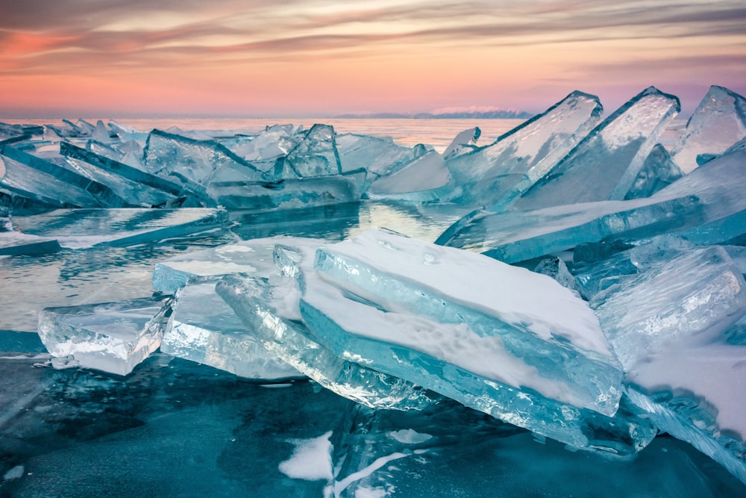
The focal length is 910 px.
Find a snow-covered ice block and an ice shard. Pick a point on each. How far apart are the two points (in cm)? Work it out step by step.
Snow-covered ice block: at (462, 367), depth: about 306.3 cm
Ice shard: at (483, 314), depth: about 328.6 cm
Gap across the image: about 18.9 cm
Depth gap = 328.6 - 306.3 = 22.3 cm
Distance = sqrt(gap across the image^2 + depth gap^2) = sqrt(18.9^2 + 22.3^2) = 29.2 cm
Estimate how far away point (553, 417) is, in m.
3.039
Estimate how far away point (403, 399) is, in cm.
327.7
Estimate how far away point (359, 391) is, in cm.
322.9
